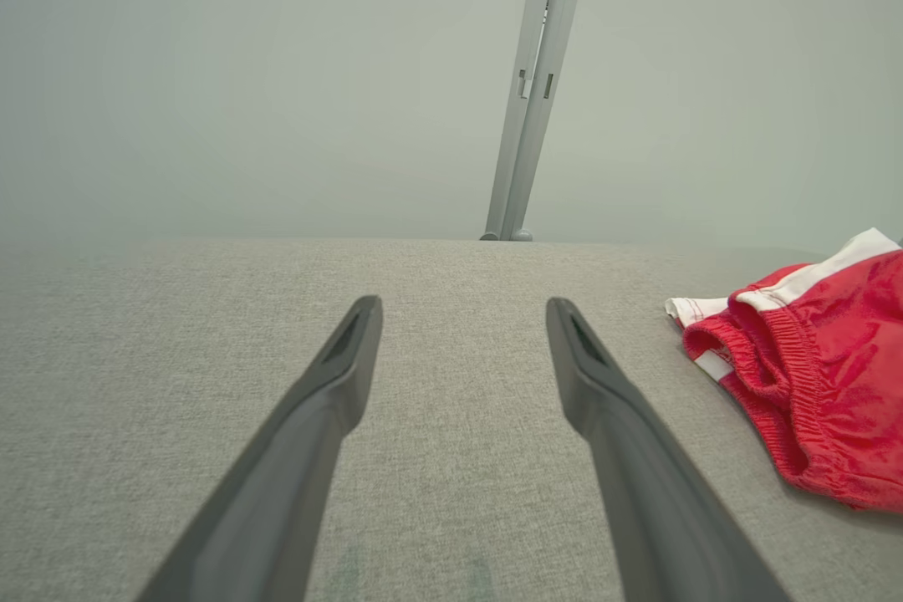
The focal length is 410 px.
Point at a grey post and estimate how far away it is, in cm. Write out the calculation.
Pixel: (528, 118)
Edge pixels: (506, 115), (548, 123)
Span in pixels = √((548 - 506)² + (123 - 115)²) = 43 px
Real span ≈ 7.1 cm
Depth = focal length · real span / span in pixels = 410 · 7.1 / 43 = 67.7 cm
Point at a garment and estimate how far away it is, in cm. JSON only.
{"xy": [841, 393], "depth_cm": 21.2}
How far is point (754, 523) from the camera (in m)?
0.182
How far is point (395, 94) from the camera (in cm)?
58.7
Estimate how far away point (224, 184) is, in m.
0.613
